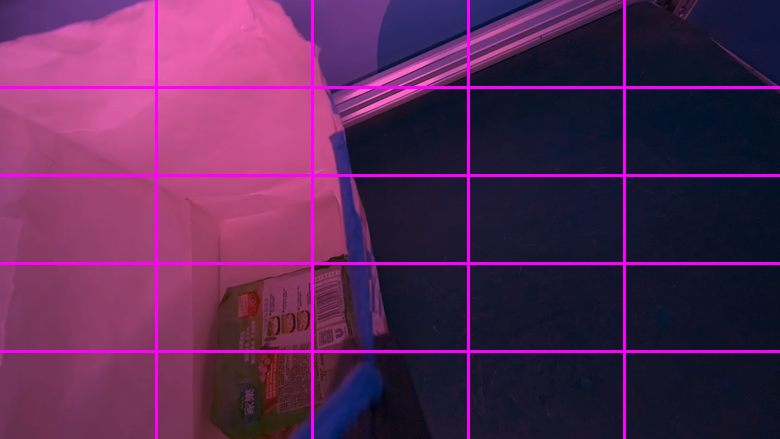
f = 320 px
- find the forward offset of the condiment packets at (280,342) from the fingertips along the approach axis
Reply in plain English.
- The axial distance from the jaws to the condiment packets at (280,342) is 4.8 inches.
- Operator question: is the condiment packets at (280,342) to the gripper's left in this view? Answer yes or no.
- yes
